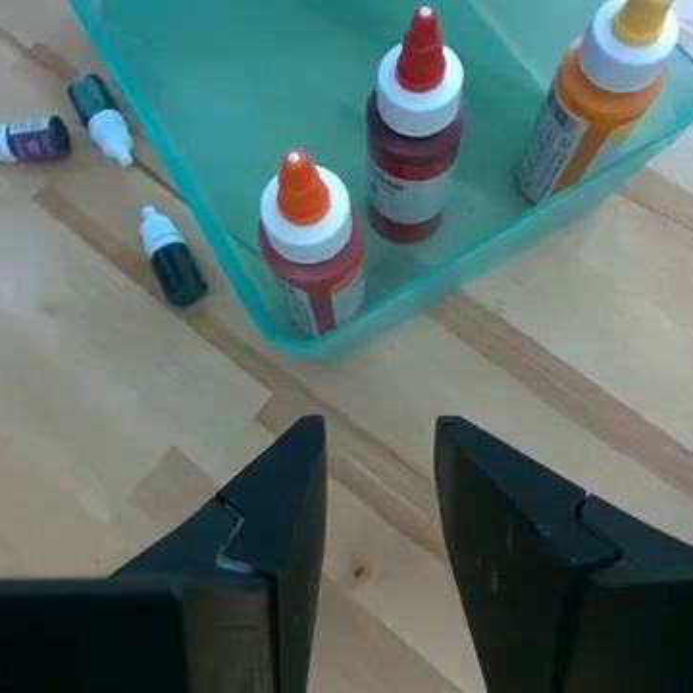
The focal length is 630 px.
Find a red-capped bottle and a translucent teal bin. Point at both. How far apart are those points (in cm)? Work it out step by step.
Red-capped bottle: pixel (416, 104), depth ≈ 19.4 cm
Translucent teal bin: pixel (245, 74), depth ≈ 31.3 cm
Gap in the image plane ≈ 9.3 cm
Depth gap = 31.3 - 19.4 = 11.9 cm
Distance = √(gap in the image plane² + depth gap²) = √(9.3² + 11.9²) = 15.1 cm
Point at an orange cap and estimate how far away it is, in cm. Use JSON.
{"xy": [301, 185], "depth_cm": 17.3}
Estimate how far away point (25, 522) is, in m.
0.264
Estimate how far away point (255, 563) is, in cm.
6.0
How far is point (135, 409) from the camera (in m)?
0.274
